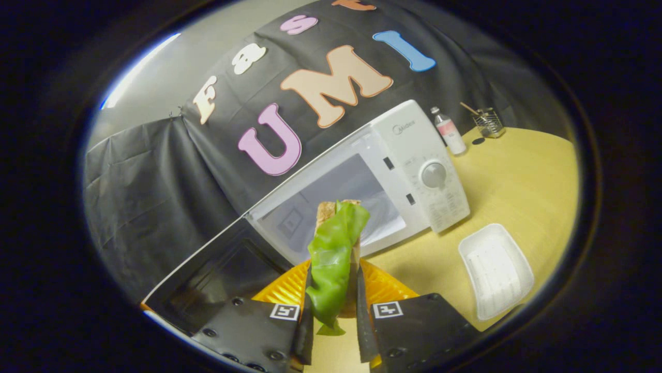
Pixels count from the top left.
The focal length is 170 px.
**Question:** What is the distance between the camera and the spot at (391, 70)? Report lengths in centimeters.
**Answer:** 44.9 centimeters.

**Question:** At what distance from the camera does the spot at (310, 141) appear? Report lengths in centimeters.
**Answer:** Looks like 63.7 centimeters.

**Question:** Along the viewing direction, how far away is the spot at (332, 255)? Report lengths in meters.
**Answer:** The spot at (332, 255) sits about 0.107 meters away.

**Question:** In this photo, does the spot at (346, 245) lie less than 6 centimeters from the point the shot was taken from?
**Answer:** no

